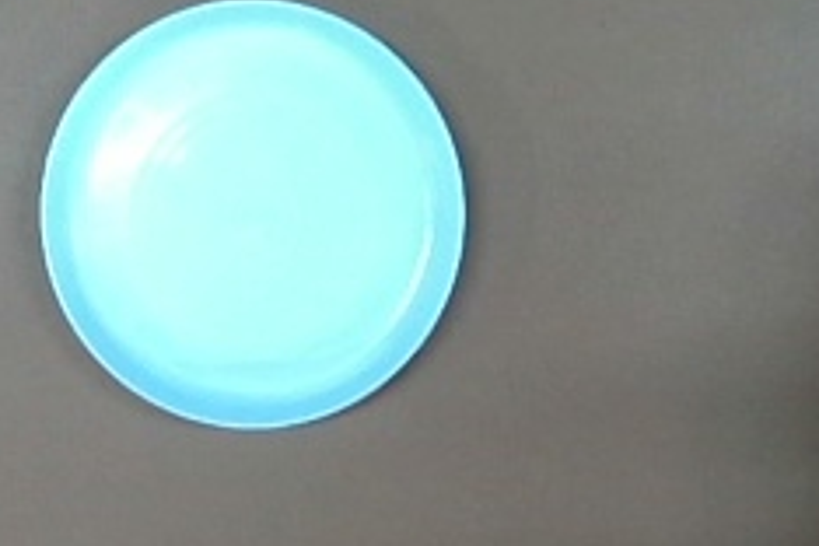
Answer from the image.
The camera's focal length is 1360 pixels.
Q: From this photo, how wide is the light blue plate at x=253, y=211?
A: 18.5 centimetres
